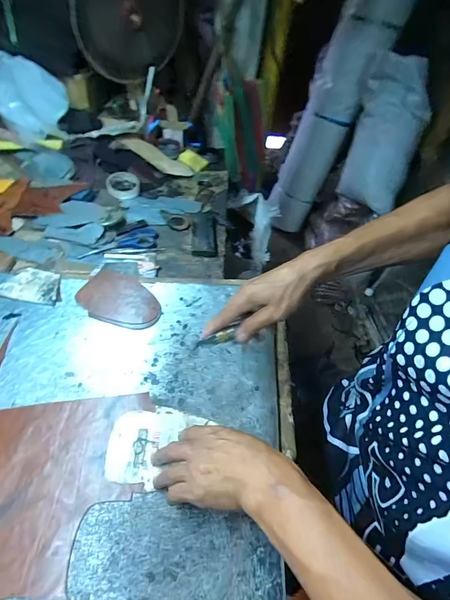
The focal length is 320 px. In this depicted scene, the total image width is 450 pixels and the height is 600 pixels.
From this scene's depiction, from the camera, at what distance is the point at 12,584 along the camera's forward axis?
318mm

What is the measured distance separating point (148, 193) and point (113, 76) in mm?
461

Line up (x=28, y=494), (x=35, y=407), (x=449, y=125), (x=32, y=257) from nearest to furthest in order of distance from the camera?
(x=28, y=494) < (x=35, y=407) < (x=32, y=257) < (x=449, y=125)

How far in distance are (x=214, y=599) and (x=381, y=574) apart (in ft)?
0.620

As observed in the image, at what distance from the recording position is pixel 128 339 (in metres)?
0.521

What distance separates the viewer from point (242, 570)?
33.3 centimetres

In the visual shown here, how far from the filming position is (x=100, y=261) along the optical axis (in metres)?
0.682

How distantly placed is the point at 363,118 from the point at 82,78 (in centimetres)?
134.0

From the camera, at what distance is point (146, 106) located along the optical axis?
1018 mm

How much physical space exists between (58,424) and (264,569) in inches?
11.65

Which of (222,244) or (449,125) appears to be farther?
(449,125)

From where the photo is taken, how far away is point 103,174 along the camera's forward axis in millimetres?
956

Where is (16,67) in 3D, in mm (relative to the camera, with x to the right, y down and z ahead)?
(-601, -670, 934)

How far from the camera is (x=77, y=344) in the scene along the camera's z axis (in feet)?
1.678

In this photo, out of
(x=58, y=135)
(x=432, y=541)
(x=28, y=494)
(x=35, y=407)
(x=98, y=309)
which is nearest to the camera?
(x=432, y=541)

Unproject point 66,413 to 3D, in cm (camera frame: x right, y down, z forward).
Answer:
(-21.2, 15.2, 43.4)

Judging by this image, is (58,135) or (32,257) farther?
(58,135)

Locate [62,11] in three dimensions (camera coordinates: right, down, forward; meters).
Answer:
(-0.405, -0.720, 0.808)

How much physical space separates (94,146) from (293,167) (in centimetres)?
159.3

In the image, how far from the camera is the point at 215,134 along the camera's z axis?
3.594 feet

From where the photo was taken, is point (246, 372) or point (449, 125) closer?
point (246, 372)

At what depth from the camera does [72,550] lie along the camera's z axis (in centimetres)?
33.7

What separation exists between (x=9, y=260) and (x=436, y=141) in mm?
1963
